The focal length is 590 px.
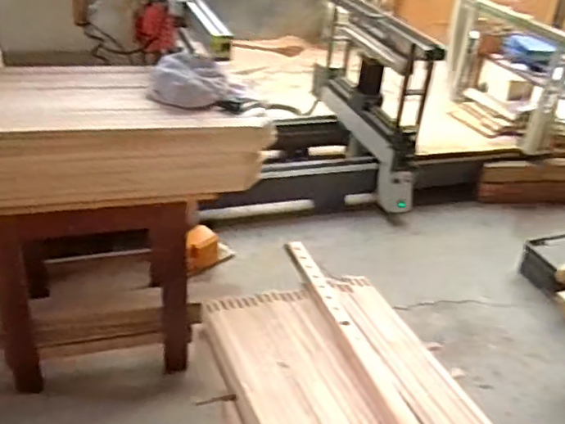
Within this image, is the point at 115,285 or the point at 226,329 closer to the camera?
the point at 226,329

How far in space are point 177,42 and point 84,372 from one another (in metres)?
1.207

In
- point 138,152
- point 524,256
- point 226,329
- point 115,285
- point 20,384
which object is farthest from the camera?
point 524,256

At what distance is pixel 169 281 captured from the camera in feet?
6.235

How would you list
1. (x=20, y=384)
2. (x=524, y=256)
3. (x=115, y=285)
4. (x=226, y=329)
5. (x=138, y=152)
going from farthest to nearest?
(x=524, y=256)
(x=115, y=285)
(x=20, y=384)
(x=138, y=152)
(x=226, y=329)

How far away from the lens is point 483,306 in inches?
96.95

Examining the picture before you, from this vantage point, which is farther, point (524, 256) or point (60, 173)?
point (524, 256)

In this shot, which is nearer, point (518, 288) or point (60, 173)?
point (60, 173)

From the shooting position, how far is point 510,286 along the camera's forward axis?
249.5cm

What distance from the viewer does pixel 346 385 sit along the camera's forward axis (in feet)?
4.617

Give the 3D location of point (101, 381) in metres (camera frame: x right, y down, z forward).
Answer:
(-0.618, 0.582, 2.021)

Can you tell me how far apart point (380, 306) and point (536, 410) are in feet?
2.858

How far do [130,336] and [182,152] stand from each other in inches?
29.95

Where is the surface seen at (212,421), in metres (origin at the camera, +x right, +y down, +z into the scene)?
(-0.177, 0.530, 1.496)

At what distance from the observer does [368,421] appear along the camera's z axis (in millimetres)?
1321

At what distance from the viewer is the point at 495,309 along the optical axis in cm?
243.6

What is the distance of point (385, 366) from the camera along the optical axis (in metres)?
1.460

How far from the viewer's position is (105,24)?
2.045 m

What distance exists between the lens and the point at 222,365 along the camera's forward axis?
1.453m

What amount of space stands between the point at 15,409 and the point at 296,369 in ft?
3.386

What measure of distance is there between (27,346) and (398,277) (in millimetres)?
1518

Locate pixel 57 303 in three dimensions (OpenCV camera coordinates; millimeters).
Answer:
(-839, 341, 2204)

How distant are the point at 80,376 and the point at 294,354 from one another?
894 mm
